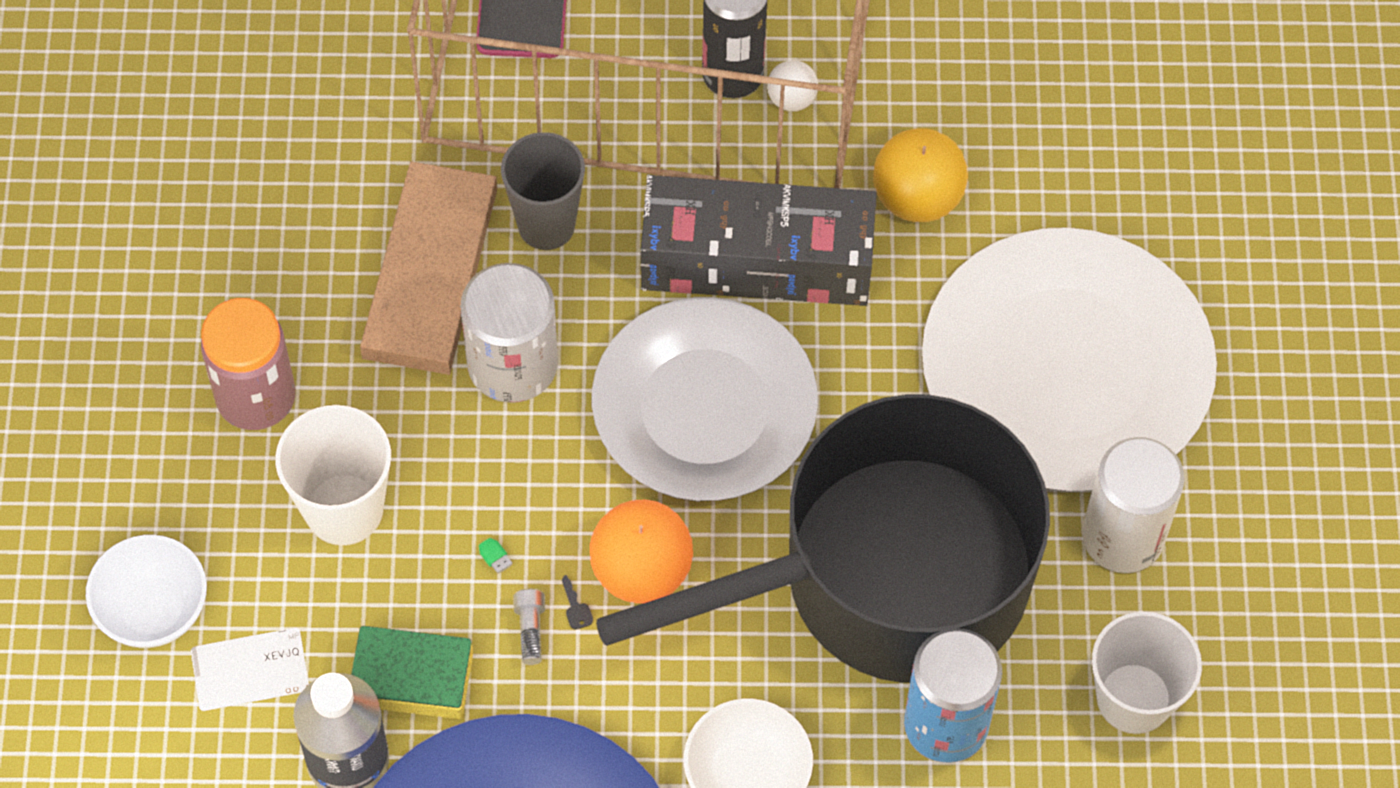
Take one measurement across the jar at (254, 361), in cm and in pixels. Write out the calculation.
True span ≈ 6.4 cm
Opposite edges: (208, 373), (287, 353)
Span in pixels = √((287 − 208)² + (373 − 353)²) = 81 px
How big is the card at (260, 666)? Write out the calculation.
True span ≈ 8.6 cm
Opposite edges: (195, 679), (303, 659)
Span in pixels = √((303 − 195)² + (679 − 659)²) = 110 px
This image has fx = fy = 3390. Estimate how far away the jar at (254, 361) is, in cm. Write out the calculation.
Distance from the camera = focal length × true span / span in pixels = 3390 × 6.4 / 81 = 267.9 cm
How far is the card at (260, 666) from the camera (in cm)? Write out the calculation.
Distance from the camera = focal length × true span / span in pixels = 3390 × 8.6 / 110 = 265.0 cm
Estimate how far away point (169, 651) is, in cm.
266.8
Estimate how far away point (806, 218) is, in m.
2.762
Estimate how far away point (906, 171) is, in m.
2.786
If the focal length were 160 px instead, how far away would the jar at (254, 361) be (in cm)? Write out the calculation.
Distance from the camera = focal length × true span / span in pixels = 160 × 6.4 / 81 = 12.6 cm
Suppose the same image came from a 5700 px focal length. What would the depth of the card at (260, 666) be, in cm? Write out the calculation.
Distance from the camera = focal length × true span / span in pixels = 5700 × 8.6 / 110 = 445.6 cm
